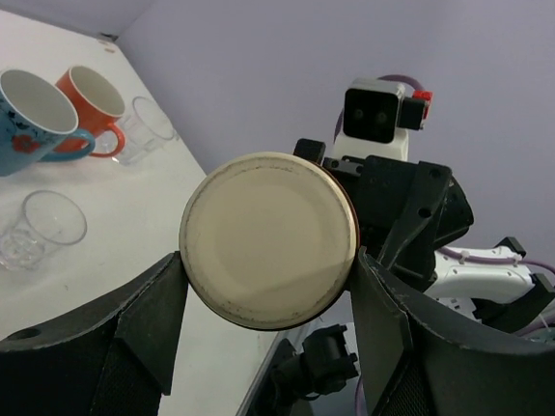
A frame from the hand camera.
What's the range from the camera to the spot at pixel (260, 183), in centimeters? about 13.5 cm
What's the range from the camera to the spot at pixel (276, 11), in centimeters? about 79.6 cm
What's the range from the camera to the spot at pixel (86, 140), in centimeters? about 45.2 cm
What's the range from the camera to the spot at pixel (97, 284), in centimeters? about 45.5 cm
